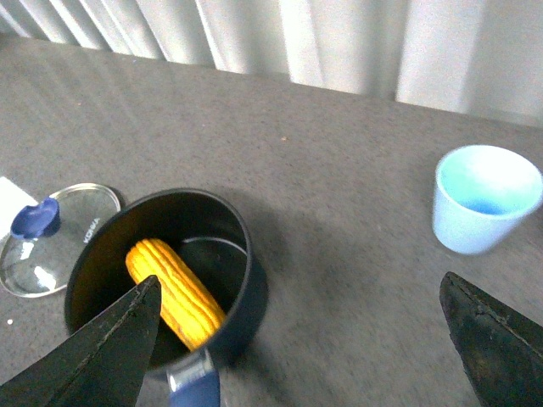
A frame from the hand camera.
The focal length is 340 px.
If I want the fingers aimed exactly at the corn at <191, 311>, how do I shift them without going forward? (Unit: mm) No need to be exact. 80 mm left and 161 mm down
